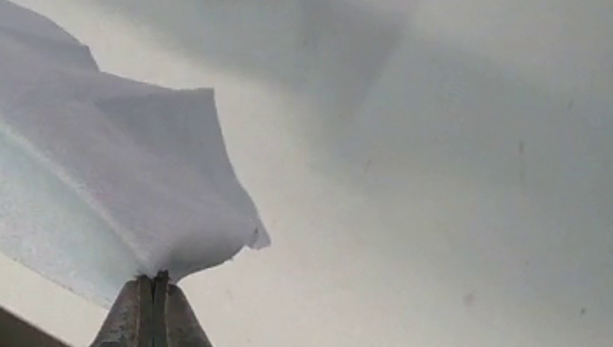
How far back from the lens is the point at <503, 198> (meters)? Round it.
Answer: roughly 0.28 meters
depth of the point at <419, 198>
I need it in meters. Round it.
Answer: roughly 0.29 meters
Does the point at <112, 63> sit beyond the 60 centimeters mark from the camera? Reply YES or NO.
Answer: NO
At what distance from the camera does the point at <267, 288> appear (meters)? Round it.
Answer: roughly 0.29 meters
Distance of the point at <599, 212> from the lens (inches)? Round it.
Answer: roughly 11 inches
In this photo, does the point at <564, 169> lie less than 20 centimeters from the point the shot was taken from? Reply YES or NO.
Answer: NO
